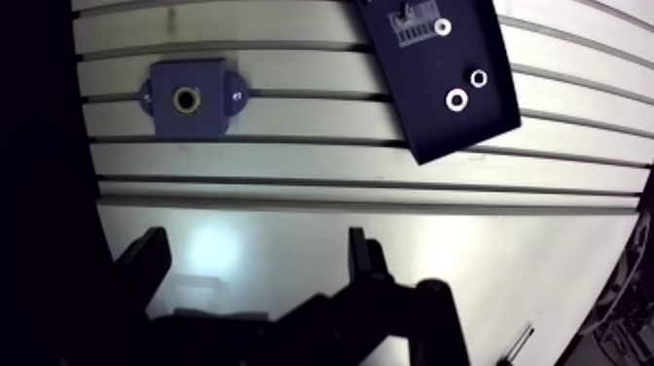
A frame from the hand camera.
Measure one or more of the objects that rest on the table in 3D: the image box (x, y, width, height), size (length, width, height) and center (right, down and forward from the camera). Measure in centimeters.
purple block: [140, 59, 108, 79], [11.4, 7.6, 2.7], [-13.6, -8.6, 35.0] cm

